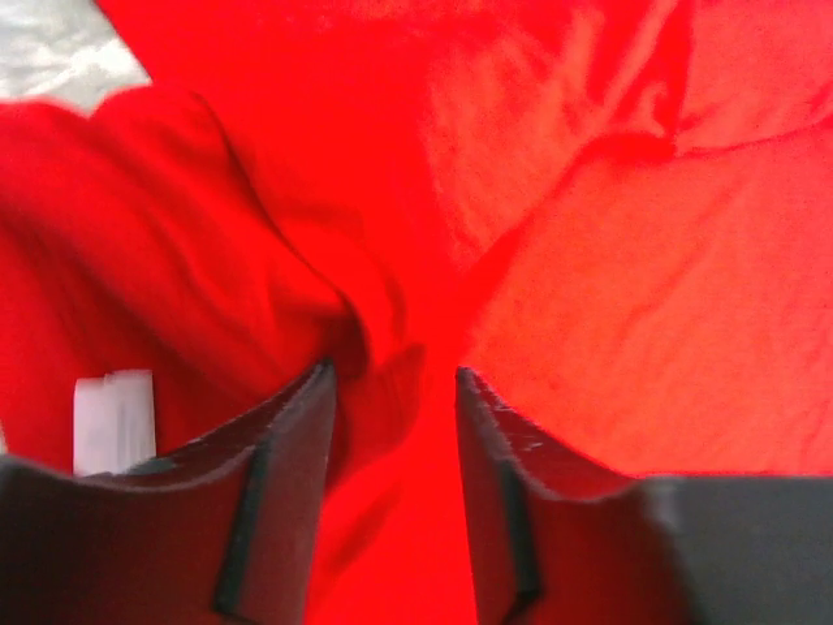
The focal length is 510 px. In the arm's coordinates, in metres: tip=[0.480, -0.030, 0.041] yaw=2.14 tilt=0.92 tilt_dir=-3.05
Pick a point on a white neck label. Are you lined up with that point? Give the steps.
White neck label: pixel (113, 419)
Where the gripper would land if lowered vertically: (384, 372)
Offset right in the picture ~ -0.072 m
Offset up in the picture ~ -0.006 m
Picture right, in the arm's axes = (cos(yaw), sin(yaw)) = (cos(2.14), sin(2.14)) = (-0.539, 0.842)
Picture up, in the arm's axes = (-sin(yaw), cos(yaw)) = (-0.842, -0.539)
Move = offset right * picture right + offset up * picture up = -0.072 * (-0.539, 0.842) + (-0.006) * (-0.842, -0.539) = (0.044, -0.057) m
Goal = tip + move = (0.480, -0.030) + (0.044, -0.057) = (0.524, -0.087) m
Distance to move = sqrt(0.044**2 + (-0.057)**2) = 0.072 m
Lined up (within 0.02 m)? 0.072 >= 0.02, so no
